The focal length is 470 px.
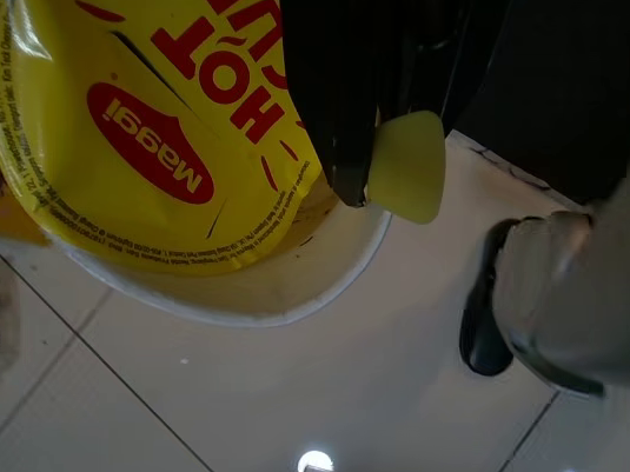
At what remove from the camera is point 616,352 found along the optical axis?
0.218 m

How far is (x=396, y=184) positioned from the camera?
0.084 m

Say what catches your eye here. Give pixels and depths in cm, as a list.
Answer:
- yellow Maggi Hot Cup [150, 146]: 11.6 cm

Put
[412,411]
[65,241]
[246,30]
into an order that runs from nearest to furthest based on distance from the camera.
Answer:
[65,241] < [246,30] < [412,411]

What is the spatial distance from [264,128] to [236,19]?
0.028 meters

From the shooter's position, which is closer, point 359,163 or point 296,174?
point 359,163

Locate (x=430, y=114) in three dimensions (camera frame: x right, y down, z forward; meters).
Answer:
(0.019, -0.019, 0.076)

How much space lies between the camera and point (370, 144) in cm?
8.1

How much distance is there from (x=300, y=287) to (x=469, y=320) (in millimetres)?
504

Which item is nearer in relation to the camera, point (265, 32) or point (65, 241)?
point (65, 241)

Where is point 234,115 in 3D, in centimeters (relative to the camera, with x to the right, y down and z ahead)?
(-2.2, -3.2, 12.9)

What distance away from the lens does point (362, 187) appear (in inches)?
3.61

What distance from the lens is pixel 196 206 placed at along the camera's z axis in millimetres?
125

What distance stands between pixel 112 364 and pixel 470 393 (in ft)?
1.631

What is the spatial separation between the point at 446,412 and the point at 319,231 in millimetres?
512

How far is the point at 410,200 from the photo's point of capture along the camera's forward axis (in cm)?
8.6

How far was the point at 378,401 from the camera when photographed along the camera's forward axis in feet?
1.926

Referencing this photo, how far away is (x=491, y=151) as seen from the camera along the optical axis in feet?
2.047
